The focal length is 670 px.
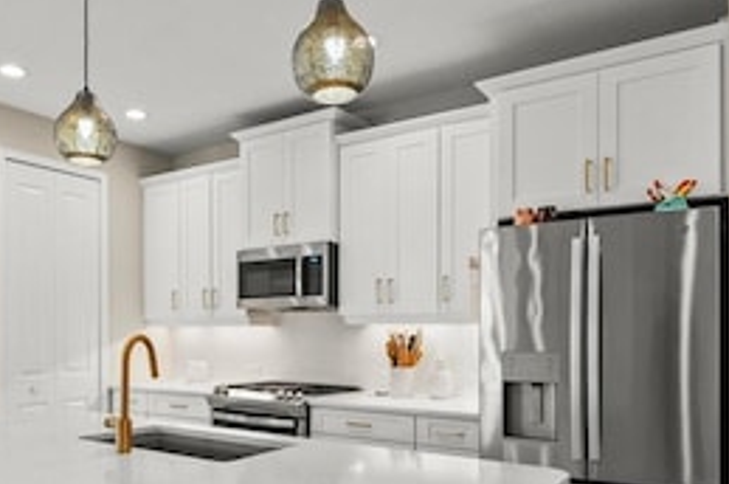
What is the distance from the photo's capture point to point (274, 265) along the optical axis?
4.31 metres

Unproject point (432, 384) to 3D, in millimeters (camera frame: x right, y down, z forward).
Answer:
(397, 898, 4039)

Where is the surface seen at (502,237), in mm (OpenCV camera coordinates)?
(601, 17, 3094)

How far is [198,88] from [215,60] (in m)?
0.46

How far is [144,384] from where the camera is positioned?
4.72m

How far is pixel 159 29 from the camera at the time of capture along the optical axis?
3.43 m

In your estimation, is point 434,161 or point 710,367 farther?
point 434,161

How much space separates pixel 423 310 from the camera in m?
3.82

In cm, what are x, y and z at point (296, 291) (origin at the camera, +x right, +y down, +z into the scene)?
(-43, 34, 414)

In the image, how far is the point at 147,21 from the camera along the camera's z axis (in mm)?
3339

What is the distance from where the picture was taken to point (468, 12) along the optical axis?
11.0 feet

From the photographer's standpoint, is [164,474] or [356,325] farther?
[356,325]

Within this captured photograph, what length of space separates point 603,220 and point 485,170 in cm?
100

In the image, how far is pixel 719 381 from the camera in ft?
8.43

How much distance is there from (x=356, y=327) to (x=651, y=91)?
7.28ft

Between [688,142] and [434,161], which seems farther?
[434,161]

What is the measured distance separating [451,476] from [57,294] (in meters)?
3.70

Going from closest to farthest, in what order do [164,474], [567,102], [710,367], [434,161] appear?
[164,474]
[710,367]
[567,102]
[434,161]

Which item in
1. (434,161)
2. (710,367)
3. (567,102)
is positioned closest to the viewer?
(710,367)

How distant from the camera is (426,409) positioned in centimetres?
335

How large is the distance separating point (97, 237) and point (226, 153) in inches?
45.9

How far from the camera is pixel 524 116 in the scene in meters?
3.32

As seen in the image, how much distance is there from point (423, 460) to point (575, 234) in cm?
135
